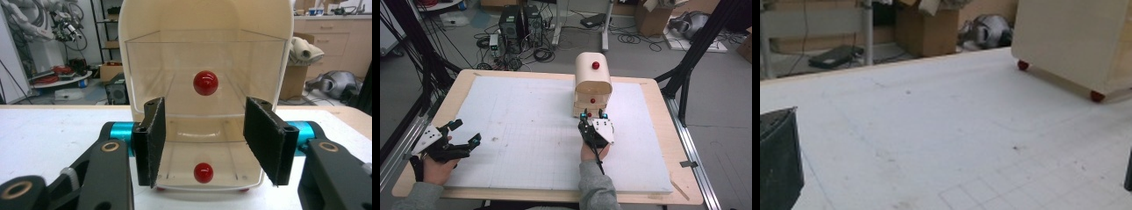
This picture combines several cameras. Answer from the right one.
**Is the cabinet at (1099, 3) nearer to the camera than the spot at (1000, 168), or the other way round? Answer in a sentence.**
The spot at (1000, 168) is nearer.

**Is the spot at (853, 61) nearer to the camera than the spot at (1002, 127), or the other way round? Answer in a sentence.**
The spot at (1002, 127) is nearer.

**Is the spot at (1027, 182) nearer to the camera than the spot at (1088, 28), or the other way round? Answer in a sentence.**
The spot at (1027, 182) is nearer.

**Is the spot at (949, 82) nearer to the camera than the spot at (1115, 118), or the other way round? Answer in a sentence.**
The spot at (1115, 118) is nearer.

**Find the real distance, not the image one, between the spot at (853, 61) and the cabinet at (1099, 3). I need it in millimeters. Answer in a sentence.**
They're about 2017 mm apart.

